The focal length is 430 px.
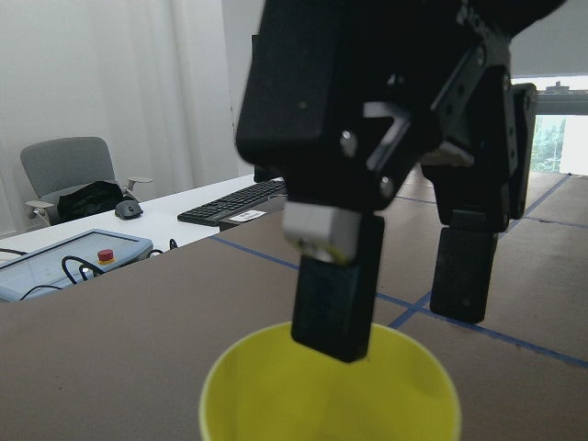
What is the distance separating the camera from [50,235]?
3.670ft

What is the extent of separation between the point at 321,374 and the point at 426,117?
3.76 inches

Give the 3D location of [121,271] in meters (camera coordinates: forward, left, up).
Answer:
(0.635, 0.256, -0.073)

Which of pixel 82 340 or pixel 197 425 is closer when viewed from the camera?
pixel 197 425

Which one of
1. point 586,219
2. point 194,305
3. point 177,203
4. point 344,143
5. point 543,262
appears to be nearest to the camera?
point 344,143

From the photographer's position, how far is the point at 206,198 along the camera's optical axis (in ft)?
4.548

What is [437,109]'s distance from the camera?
0.387 ft

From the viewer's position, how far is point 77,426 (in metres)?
0.349

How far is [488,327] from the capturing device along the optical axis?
451mm

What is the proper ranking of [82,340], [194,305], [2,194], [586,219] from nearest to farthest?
[82,340]
[194,305]
[586,219]
[2,194]

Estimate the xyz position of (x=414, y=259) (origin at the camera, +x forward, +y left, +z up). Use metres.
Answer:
(0.622, -0.176, -0.054)

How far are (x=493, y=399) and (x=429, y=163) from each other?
0.927 ft

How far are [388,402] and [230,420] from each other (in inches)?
2.10

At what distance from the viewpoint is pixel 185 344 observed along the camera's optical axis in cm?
45.1

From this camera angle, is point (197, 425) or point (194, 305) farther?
point (194, 305)

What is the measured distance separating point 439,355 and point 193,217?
86.4 cm

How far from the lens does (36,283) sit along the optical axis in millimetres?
776

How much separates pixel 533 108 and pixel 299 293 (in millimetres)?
130

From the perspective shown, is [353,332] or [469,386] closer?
[353,332]

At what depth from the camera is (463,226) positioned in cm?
18.3

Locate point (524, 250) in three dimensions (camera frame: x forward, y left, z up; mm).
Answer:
(634, -342, -42)

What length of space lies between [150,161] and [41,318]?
231.4cm

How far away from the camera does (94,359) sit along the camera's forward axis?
0.435m
